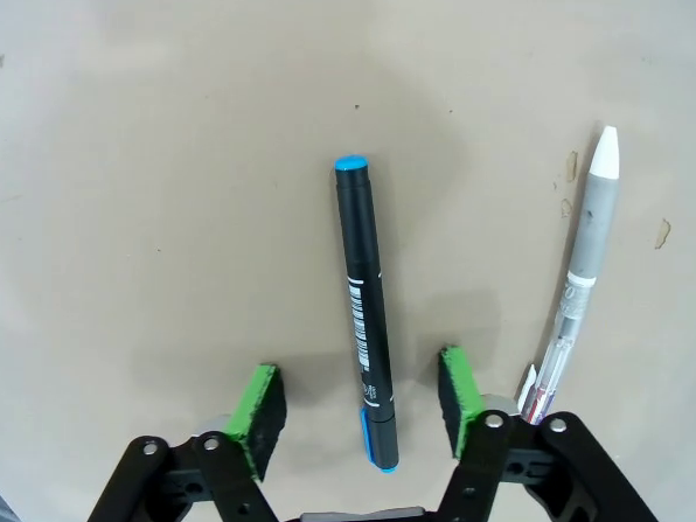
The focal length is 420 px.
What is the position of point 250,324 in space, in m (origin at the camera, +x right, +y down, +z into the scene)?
(-0.033, 0.022, 0.141)

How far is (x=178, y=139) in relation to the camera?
0.111 m

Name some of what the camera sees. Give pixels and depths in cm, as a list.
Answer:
- black pen (363, 313): 13.1 cm

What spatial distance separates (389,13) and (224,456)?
0.121 m

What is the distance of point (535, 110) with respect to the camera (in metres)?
0.114

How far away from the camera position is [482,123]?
115 millimetres

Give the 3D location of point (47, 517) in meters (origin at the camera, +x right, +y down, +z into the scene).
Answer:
(-0.220, 0.190, 0.210)

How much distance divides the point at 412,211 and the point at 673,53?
0.115 metres

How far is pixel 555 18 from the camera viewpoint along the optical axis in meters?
0.101

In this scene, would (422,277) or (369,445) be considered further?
(369,445)

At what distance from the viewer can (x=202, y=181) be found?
0.386ft

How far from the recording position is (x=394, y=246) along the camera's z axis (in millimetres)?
131

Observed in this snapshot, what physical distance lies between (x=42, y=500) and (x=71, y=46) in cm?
27.9

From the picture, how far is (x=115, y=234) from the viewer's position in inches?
4.83

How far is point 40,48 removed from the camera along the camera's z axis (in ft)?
0.305

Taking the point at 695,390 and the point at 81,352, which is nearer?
the point at 81,352

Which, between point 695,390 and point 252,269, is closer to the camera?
point 252,269
